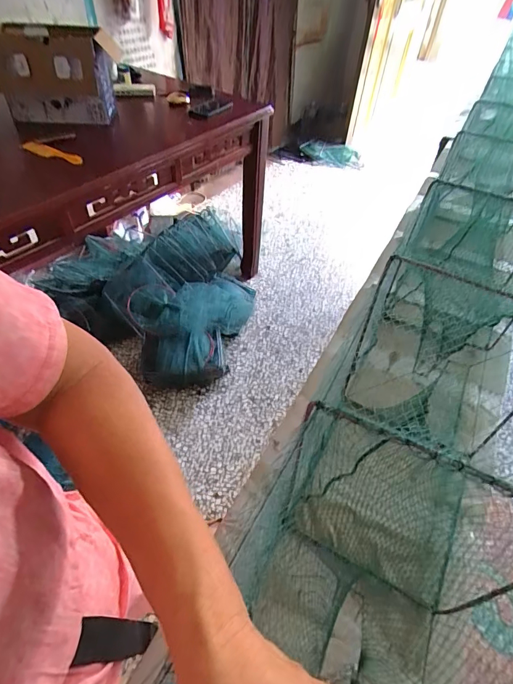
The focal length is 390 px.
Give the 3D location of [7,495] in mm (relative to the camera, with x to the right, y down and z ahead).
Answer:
(-139, 86, 219)

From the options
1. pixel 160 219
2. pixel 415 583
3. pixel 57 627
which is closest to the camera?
pixel 57 627

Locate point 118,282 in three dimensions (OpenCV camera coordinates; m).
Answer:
(-0.527, -0.226, 1.492)

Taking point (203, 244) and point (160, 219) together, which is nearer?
point (203, 244)

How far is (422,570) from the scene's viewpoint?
0.473 metres

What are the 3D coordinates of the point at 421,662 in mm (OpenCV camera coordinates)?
(170, 331, 405)

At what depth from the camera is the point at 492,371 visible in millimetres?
678

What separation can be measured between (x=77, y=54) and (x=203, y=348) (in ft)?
2.914

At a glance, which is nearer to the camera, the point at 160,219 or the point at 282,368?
the point at 282,368

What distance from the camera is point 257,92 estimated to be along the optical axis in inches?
83.57

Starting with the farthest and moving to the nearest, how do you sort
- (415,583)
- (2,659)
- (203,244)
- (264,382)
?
(203,244), (264,382), (415,583), (2,659)

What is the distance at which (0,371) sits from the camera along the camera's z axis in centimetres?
21.4

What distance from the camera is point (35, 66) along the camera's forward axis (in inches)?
40.00

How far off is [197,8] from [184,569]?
2.206m

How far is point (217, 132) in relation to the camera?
4.092 feet

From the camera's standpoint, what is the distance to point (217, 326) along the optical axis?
4.924ft

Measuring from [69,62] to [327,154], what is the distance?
1.841 meters

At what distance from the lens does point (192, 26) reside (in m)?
1.758

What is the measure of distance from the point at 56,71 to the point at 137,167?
315mm

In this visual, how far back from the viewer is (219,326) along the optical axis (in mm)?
1523

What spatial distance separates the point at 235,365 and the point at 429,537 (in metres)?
1.099

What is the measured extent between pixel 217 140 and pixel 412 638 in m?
1.342

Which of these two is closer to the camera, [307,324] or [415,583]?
[415,583]
